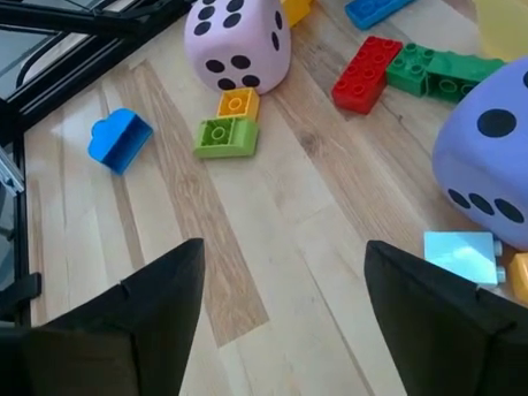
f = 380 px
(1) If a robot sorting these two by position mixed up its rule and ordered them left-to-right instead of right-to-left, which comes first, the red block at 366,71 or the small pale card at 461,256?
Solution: the red block
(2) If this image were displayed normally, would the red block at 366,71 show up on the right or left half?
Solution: right
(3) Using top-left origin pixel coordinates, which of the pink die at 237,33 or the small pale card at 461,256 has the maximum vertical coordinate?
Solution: the small pale card
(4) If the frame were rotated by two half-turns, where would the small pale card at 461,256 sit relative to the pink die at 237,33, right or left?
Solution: right
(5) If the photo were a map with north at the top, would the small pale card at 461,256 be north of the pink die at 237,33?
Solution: no
